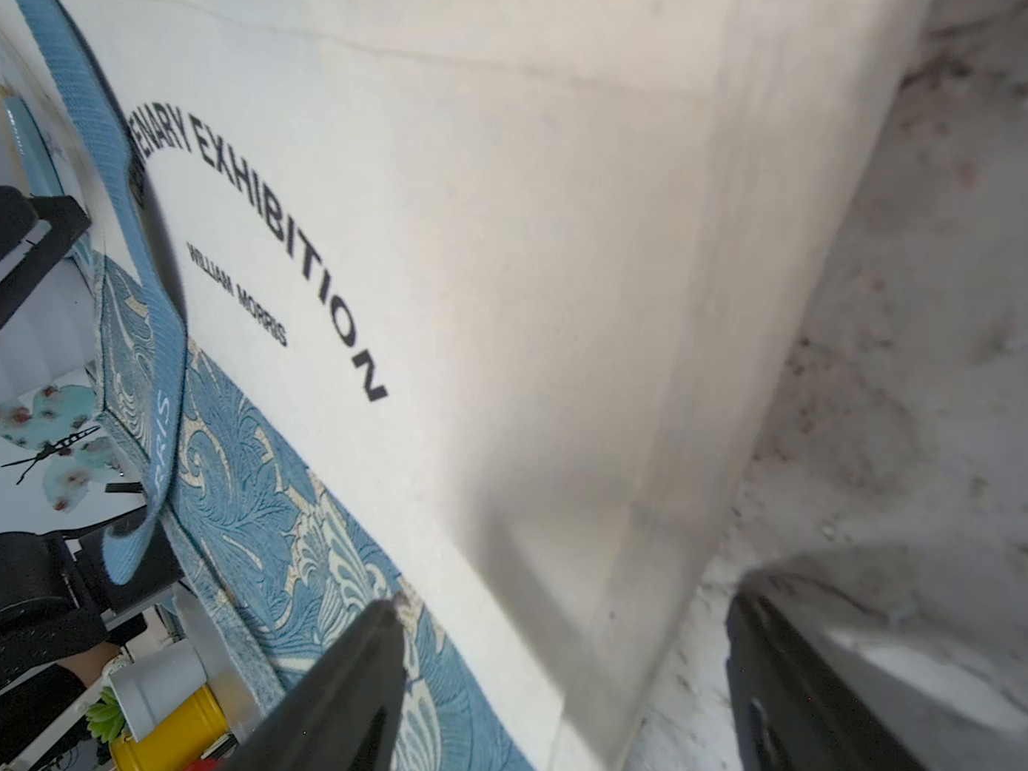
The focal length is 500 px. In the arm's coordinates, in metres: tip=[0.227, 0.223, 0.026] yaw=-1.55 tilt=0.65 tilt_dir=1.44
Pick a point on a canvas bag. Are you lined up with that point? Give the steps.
Canvas bag: at (502, 141)
Where the gripper would land if lowered vertically: (620, 556)
Gap right in the image ≈ -0.008 m
Gap up in the image ≈ 0.081 m
Image right, in the arm's axes = (cos(yaw), sin(yaw)) = (cos(-1.55), sin(-1.55)) = (0.021, -1.000)
Image up, in the arm's axes = (-sin(yaw), cos(yaw)) = (1.000, 0.021)
Move = gap right × image right + gap up × image up = -0.008 × (0.021, -1.000) + 0.081 × (1.000, 0.021) = (0.081, 0.010) m
New position = tip + move = (0.227, 0.223) + (0.081, 0.010) = (0.308, 0.233) m
Distance to move = √(0.081² + 0.010²) = 0.082 m
Lined up (within 0.02 m)? 0.082 ≥ 0.02, so no
